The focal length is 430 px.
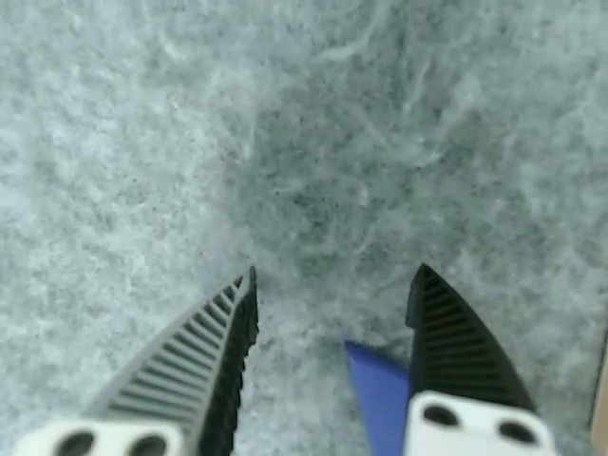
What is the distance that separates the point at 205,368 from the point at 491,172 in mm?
93

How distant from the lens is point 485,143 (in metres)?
0.121

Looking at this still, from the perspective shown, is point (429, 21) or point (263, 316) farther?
point (263, 316)

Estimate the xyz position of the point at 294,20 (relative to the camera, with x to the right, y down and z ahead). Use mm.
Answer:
(-2, -55, 112)

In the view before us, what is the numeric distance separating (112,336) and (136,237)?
0.109 feet

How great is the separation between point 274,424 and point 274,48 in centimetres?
11.5

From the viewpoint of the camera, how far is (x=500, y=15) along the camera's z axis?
11.3cm

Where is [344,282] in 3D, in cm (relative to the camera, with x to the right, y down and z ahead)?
(1.3, 1.6, 13.0)

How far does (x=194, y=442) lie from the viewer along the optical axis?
2.80 inches

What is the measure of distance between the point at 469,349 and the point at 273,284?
0.060 m

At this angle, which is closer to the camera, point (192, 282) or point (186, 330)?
point (186, 330)

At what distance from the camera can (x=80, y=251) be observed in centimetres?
12.7

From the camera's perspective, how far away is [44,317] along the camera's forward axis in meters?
0.132

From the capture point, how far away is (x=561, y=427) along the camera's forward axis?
0.479 feet

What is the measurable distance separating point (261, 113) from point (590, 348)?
127 mm

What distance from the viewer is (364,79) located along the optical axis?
11.6cm

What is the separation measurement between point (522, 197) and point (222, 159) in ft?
0.287

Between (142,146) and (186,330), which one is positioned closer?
(186,330)

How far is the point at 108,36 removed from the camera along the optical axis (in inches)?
4.42

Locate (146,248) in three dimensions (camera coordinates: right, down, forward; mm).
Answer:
(-46, 5, 127)

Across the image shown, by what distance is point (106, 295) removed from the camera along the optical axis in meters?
0.130
